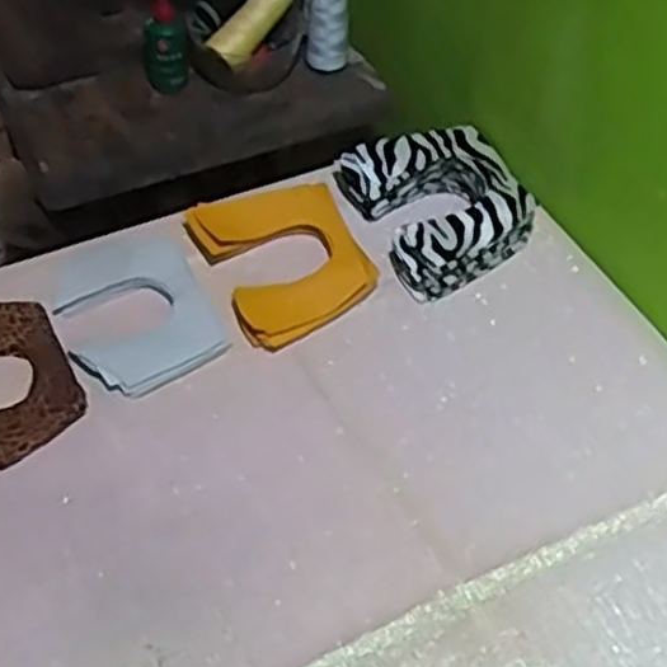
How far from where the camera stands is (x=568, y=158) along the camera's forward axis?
2.877 feet

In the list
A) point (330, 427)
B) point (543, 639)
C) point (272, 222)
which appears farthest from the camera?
point (272, 222)

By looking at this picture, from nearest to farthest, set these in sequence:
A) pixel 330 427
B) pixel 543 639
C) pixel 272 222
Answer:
pixel 543 639 → pixel 330 427 → pixel 272 222

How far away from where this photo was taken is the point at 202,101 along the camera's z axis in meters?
1.008

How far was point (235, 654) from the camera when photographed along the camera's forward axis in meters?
0.621

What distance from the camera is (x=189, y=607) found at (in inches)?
25.16

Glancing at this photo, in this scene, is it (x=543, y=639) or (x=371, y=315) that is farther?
(x=371, y=315)

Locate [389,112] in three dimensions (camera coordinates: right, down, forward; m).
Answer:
(0.060, -0.240, 1.032)

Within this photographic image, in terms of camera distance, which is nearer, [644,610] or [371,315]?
[644,610]

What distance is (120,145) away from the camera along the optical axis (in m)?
0.953

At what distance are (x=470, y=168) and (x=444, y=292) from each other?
0.421 feet

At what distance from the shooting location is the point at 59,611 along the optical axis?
2.086 feet

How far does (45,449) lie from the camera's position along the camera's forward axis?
28.06 inches

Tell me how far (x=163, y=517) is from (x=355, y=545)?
13.8cm

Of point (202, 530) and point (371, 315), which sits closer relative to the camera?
point (202, 530)

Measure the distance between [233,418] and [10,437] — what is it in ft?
0.557

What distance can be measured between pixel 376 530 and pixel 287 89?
0.543 meters

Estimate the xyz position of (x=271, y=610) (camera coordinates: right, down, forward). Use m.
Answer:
(-0.042, 0.186, 0.641)

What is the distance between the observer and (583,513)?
2.308 feet

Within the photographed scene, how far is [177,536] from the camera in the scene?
26.23 inches

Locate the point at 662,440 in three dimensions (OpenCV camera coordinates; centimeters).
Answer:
(25.3, 8.2, 74.5)

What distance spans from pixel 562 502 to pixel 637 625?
0.100m

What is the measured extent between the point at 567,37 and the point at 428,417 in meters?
0.362
